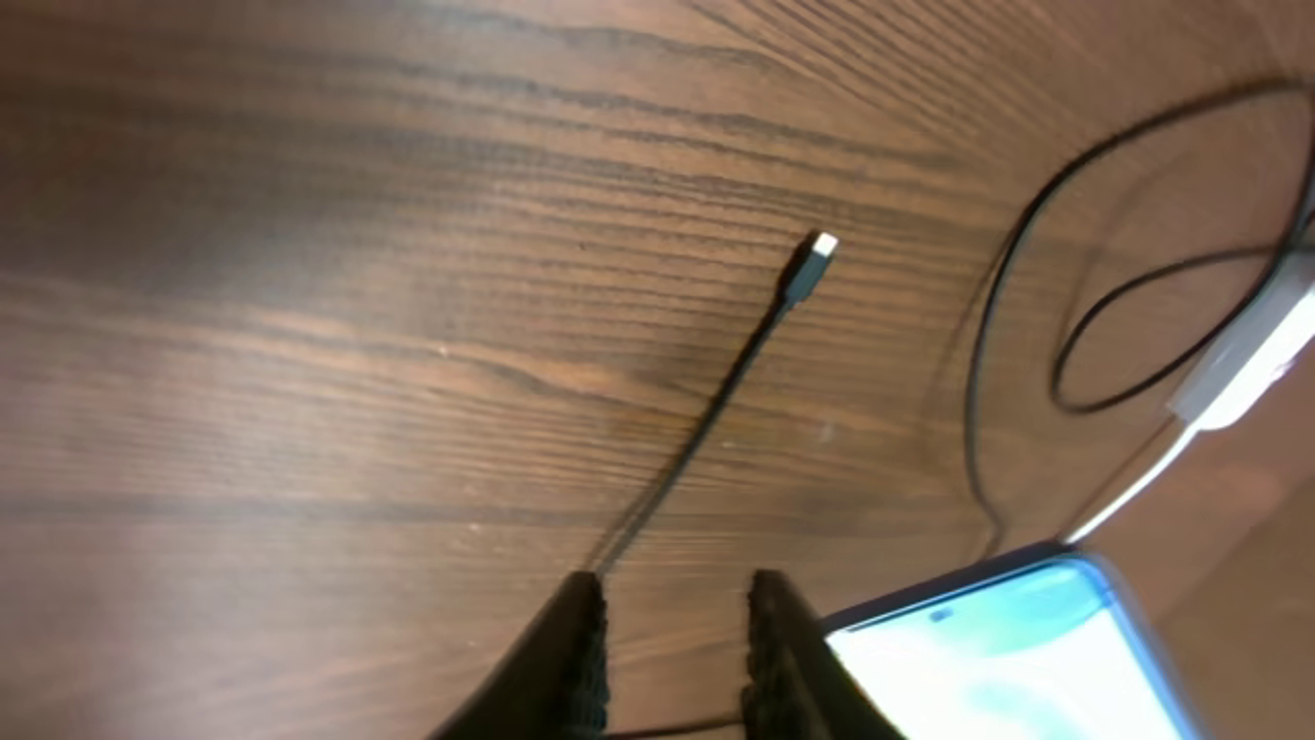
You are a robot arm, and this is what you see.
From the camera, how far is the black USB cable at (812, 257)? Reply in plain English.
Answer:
Close to 25.3 cm.
